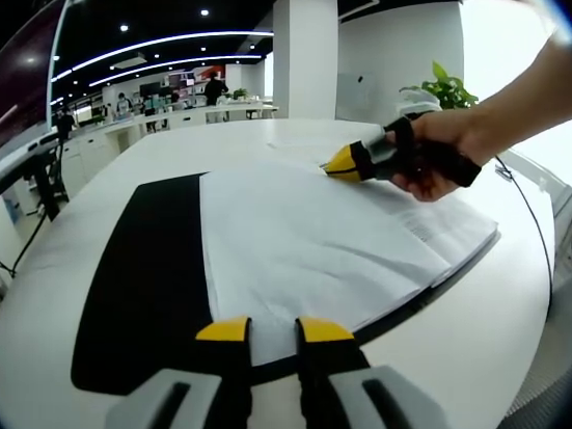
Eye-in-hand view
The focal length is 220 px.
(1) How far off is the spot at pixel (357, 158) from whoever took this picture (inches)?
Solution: ~10.3 inches
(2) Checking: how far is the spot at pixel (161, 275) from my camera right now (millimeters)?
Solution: ~148 millimeters
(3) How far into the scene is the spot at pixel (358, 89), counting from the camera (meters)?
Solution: ~2.923 meters
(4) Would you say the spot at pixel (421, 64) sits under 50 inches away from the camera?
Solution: No
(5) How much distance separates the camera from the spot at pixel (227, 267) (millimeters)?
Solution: ~159 millimeters
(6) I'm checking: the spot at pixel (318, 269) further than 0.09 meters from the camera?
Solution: Yes
